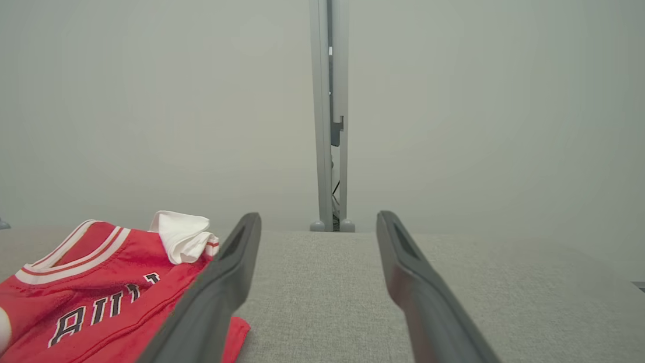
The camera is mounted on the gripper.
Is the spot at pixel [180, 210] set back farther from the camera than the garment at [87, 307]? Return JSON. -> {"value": true}
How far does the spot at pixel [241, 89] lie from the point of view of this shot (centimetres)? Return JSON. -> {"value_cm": 62.5}
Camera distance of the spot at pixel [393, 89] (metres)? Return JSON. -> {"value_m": 0.611}
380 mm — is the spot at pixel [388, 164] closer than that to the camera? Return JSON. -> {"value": false}
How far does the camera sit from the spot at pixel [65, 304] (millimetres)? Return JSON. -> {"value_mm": 267}
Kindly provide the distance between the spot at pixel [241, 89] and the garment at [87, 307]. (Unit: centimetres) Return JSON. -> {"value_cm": 48.4}
